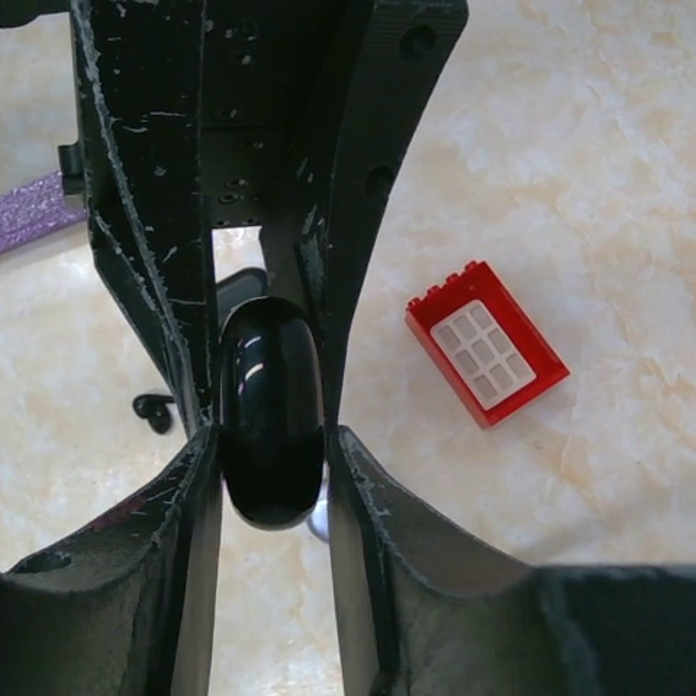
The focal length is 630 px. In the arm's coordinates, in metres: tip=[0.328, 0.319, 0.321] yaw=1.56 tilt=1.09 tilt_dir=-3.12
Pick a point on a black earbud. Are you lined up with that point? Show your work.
Black earbud: pixel (151, 405)
Where the gripper would land, going straight down: (278, 438)
Gap right in the picture: about -0.118 m
Gap up in the picture: about 0.048 m
Picture right, in the arm's axes = (cos(yaw), sin(yaw)) = (cos(1.56), sin(1.56)) = (0.011, 1.000)
Picture up, in the arm's axes = (-sin(yaw), cos(yaw)) = (-1.000, 0.011)
Move = gap right * picture right + gap up * picture up = -0.118 * (0.011, 1.000) + 0.048 * (-1.000, 0.011) = (-0.049, -0.117) m
New position = tip + move = (0.328, 0.319) + (-0.049, -0.117) = (0.279, 0.202) m
Length of the move = sqrt((-0.049)^2 + (-0.117)^2) = 0.127 m
Lined up (within 0.02 m)? 0.127 >= 0.02, so no
